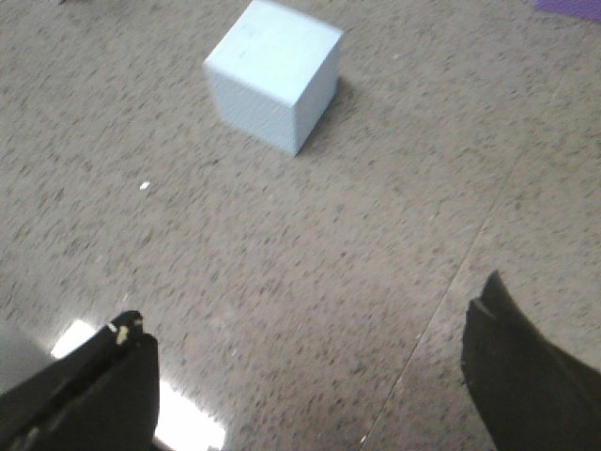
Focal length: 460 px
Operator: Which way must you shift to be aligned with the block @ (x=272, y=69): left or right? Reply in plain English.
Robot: Left.
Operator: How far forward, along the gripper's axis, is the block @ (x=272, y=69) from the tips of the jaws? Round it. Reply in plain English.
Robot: That'd be 17 cm.
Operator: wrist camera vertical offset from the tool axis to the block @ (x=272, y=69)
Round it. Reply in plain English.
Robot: Shift 6 cm up to line up.
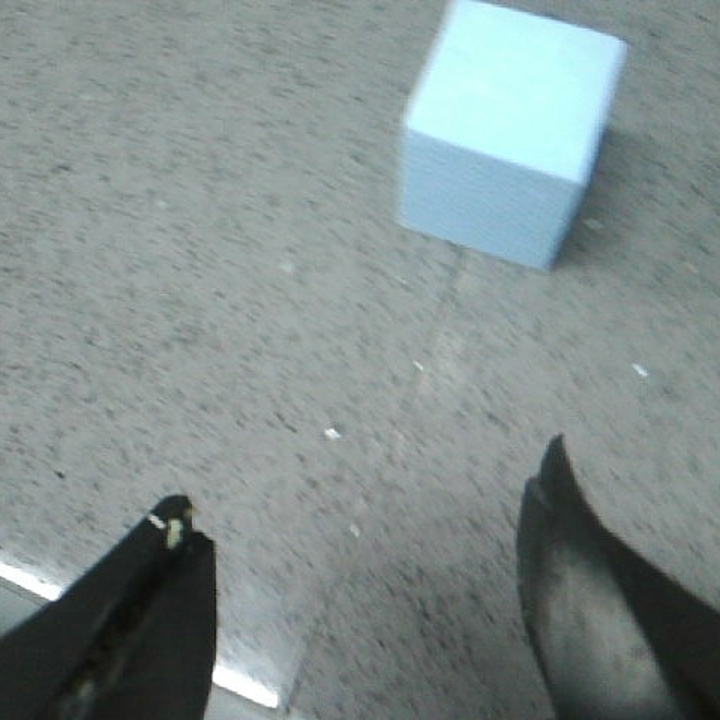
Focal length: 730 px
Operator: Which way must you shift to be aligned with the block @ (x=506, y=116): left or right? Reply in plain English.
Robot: Right.
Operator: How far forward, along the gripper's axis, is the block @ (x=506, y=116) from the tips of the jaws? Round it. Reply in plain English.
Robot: That'd be 14 cm.
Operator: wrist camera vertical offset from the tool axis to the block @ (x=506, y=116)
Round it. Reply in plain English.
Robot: Shift 6 cm up to line up.
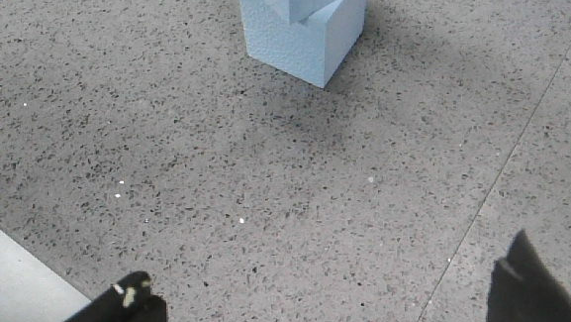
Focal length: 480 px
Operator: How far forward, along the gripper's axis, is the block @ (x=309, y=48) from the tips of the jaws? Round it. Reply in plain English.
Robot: That'd be 20 cm.
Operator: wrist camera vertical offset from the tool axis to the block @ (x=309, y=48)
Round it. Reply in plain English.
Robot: Shift 4 cm up to line up.
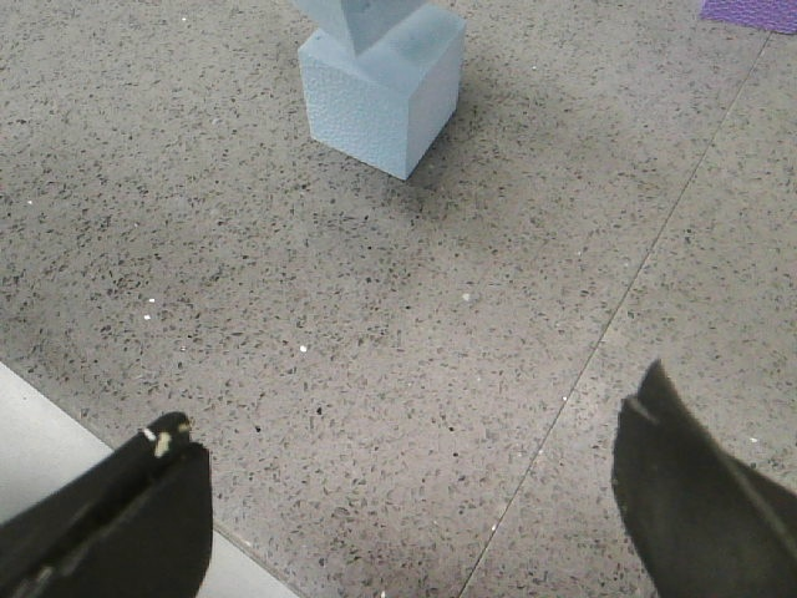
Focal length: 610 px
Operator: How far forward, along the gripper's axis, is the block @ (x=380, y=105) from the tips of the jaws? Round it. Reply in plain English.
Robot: That'd be 19 cm.
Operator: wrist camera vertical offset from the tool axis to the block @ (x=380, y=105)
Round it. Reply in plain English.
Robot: Shift 5 cm up to line up.
